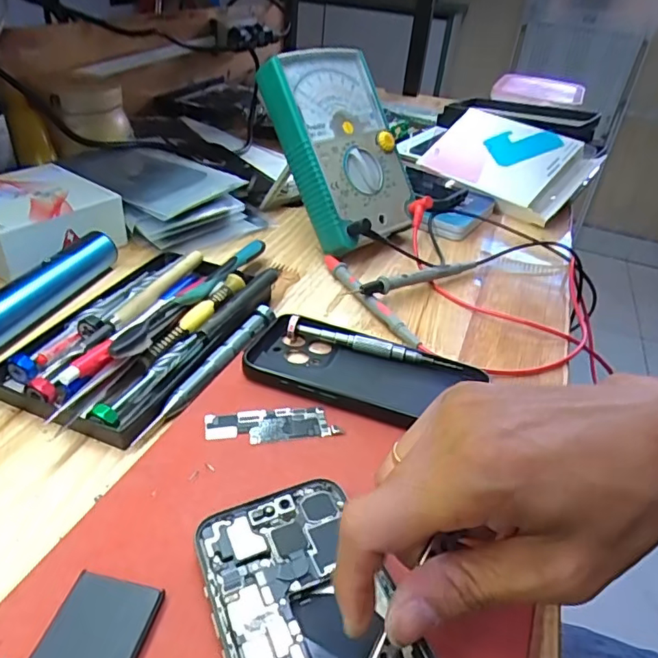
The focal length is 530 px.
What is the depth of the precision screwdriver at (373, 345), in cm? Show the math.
Edges: (286, 330), (460, 367)
True span parallel to the image plane ≈ 12.0 cm
Span in pixels = √((460 − 286)² + (367 − 330)²) = 178 px
Depth = focal length × true span / span in pixels = 530 × 12.0 / 178 = 35.7 cm
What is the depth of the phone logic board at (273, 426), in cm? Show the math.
Edges: (205, 439), (338, 426)
True span parallel to the image plane ≈ 7.4 cm
Span in pixels = √((338 − 205)² + (439 − 426)²) = 134 px
Depth = focal length × true span / span in pixels = 530 × 7.4 / 134 = 29.3 cm
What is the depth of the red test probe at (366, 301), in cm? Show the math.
Edges: (324, 256), (417, 349)
True span parallel to the image plane ≈ 10.2 cm
Span in pixels = √((417 − 324)² + (349 − 256)²) = 132 px
Depth = focal length × true span / span in pixels = 530 × 10.2 / 132 = 41.0 cm
